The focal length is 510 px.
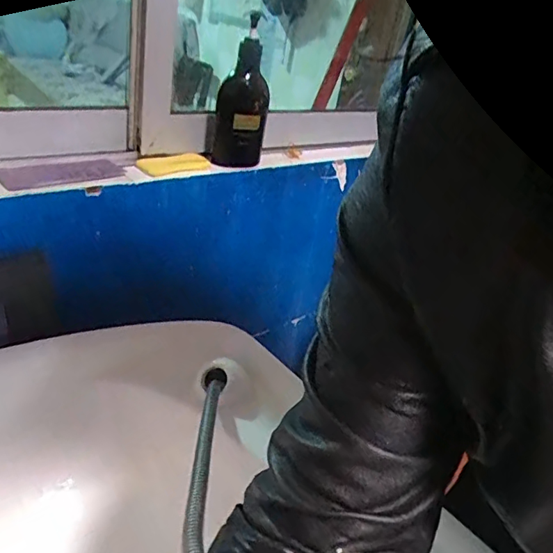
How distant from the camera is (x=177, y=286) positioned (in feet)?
2.47

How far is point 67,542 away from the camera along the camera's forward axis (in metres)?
0.52

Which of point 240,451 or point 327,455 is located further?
point 240,451

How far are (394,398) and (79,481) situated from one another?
0.43 meters

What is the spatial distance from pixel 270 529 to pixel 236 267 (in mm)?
565

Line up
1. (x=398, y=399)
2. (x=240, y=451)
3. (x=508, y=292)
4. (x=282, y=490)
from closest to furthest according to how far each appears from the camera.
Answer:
(x=508, y=292) → (x=398, y=399) → (x=282, y=490) → (x=240, y=451)

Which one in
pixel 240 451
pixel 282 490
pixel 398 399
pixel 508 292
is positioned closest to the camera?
pixel 508 292

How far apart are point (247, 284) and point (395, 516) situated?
60.9cm

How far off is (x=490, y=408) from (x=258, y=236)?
1.974 ft

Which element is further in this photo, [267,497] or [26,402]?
[26,402]

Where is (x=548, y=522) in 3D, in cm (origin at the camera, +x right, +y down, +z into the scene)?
(12.1, 10.9, 22.5)

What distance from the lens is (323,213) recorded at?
88.5 cm

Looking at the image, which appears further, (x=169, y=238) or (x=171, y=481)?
(x=169, y=238)

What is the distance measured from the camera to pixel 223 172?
0.70 meters

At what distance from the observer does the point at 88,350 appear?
22.27 inches

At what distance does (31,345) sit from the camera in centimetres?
53.6

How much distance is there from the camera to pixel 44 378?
53.6cm

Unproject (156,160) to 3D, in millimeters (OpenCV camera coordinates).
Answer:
(-159, -154, 673)

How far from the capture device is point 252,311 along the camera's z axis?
87.2 cm

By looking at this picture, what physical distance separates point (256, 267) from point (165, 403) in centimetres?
31.5

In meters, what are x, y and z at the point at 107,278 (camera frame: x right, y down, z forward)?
(-0.223, 0.003, 0.670)

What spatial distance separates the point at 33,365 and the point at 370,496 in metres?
0.41

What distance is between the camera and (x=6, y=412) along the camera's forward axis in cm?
51.5
